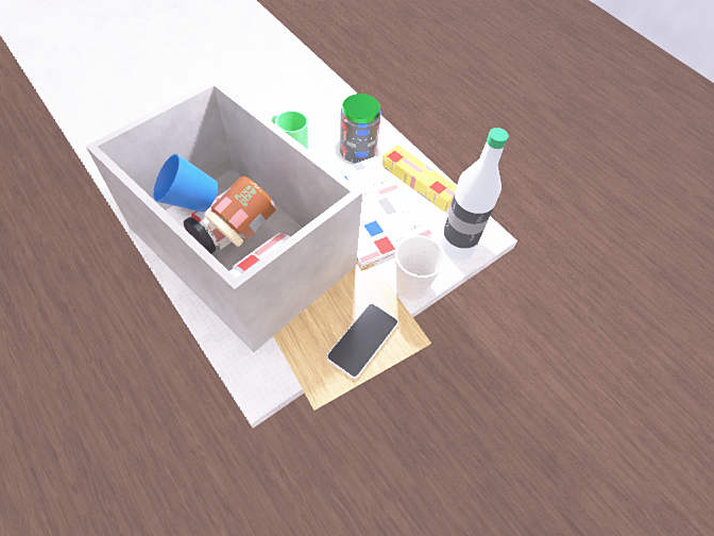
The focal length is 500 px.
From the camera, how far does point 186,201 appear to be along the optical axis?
89.0 centimetres

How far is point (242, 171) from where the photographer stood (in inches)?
42.89

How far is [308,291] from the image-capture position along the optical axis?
905 millimetres

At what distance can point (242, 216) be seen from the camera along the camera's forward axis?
34.39 inches

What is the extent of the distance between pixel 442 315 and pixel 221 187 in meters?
1.045

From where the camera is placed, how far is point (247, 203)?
87.4 cm

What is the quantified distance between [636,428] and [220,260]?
1.494 metres

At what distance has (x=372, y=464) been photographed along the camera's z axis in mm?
1569

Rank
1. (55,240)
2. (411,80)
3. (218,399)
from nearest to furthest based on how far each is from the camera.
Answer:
(218,399), (55,240), (411,80)

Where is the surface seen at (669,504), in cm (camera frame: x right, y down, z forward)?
(97.9, 73.9, 154.0)

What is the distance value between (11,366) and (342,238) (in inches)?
55.98

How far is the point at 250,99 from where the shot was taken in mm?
1253

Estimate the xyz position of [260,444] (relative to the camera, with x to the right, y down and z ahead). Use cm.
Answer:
(-30.0, 55.0, 158.8)

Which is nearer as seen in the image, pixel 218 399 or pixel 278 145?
pixel 278 145

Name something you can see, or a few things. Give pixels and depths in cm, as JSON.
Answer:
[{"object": "jar", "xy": [359, 128], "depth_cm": 105.9}, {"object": "bottle", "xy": [474, 200], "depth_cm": 87.2}, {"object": "box", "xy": [420, 177], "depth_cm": 109.0}, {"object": "phone", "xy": [362, 340], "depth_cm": 90.5}]

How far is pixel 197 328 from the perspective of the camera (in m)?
0.914

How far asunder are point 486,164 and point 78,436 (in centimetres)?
147.5

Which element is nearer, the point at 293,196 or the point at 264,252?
the point at 264,252
